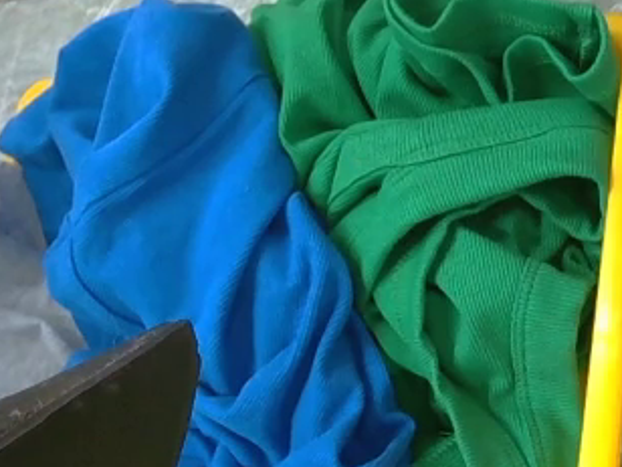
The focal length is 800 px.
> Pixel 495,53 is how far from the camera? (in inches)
~11.6 inches.
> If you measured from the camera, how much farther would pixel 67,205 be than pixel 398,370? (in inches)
~6.4 inches.
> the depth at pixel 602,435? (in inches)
~9.7 inches.
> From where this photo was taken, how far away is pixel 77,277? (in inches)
~13.8 inches.
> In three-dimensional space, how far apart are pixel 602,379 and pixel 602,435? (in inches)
~0.7 inches.
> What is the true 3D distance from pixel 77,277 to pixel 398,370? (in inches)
~5.5 inches.
